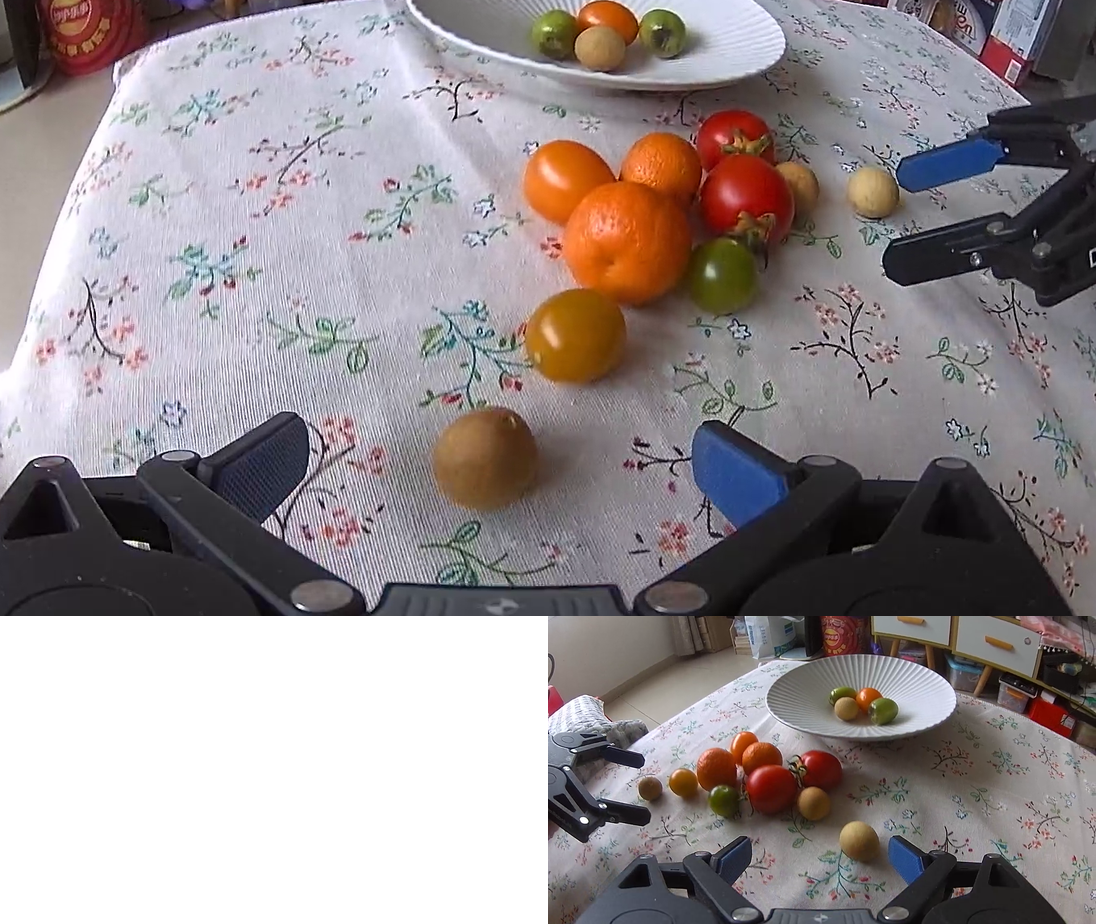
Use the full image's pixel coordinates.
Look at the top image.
- From this photo, how wide is the small brown fruit at (486, 457) in cm? Tell me briefly.
- Looks like 2.8 centimetres.
- The white ribbed plate at (729, 8) or the small brown fruit at (486, 457), farther from camera? Answer in a sentence.
- The farther one is the white ribbed plate.
